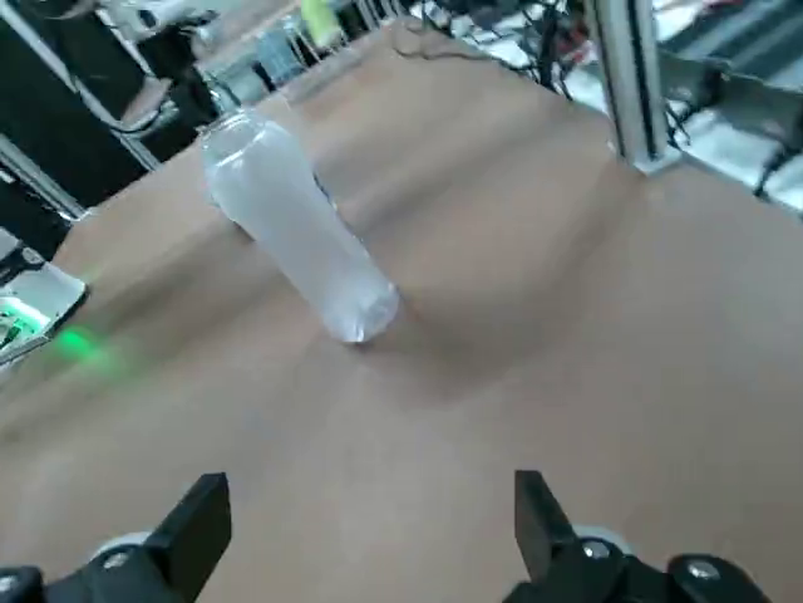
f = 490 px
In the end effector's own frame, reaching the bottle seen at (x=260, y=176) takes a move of 10.6 cm left, 12.8 cm up and 24.7 cm forward.
